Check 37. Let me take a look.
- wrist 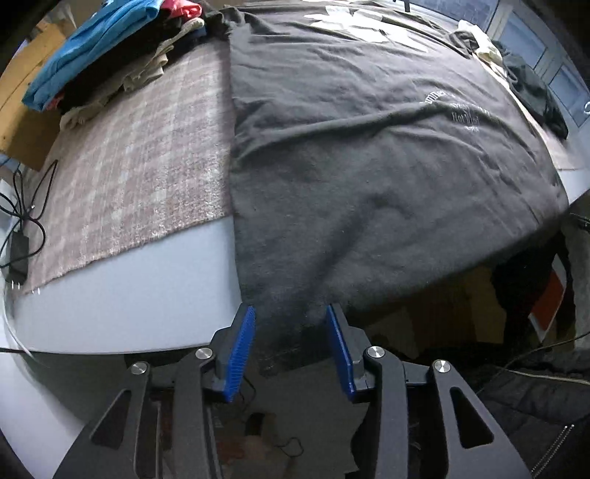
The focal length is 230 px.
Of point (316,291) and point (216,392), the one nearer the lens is point (216,392).
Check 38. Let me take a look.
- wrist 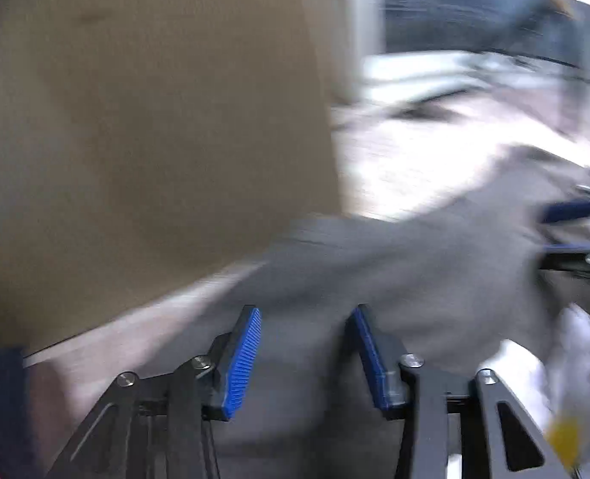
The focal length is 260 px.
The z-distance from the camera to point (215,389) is 66 millimeters.
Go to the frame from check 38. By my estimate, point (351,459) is 79 millimeters from the camera.
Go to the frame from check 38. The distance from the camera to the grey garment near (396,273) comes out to 127 millimeters.
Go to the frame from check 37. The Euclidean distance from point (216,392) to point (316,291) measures 93 millimeters.
